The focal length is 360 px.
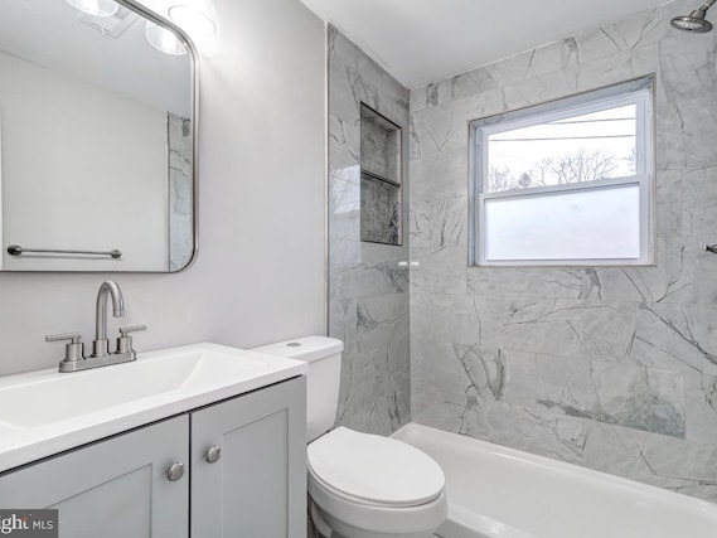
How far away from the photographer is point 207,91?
1.27 metres

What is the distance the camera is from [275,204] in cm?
150

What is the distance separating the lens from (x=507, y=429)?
1.99 metres

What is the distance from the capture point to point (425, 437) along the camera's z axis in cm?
222

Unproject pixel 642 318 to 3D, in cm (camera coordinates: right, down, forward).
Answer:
(133, 23, 163)

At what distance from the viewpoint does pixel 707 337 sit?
1485mm

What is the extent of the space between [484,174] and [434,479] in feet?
5.71

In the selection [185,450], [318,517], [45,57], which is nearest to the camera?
[185,450]

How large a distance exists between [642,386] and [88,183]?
2286 mm

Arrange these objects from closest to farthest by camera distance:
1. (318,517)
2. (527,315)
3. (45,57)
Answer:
(45,57), (318,517), (527,315)

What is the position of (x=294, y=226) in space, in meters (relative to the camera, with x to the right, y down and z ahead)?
(-0.28, -0.19, 1.59)

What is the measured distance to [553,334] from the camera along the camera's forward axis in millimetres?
1854

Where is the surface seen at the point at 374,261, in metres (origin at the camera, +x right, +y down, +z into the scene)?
(0.10, -0.04, 2.04)

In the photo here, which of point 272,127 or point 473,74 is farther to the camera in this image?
point 473,74

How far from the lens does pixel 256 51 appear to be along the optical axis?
1437 mm

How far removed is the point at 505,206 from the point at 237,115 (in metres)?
1.55

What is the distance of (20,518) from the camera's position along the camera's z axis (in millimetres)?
524

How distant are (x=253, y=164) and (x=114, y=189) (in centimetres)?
50

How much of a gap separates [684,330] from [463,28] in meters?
1.76

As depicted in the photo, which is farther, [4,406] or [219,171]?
[219,171]

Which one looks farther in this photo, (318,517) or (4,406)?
(318,517)

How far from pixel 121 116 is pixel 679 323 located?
2272 millimetres

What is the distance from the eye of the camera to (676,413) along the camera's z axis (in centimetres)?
155
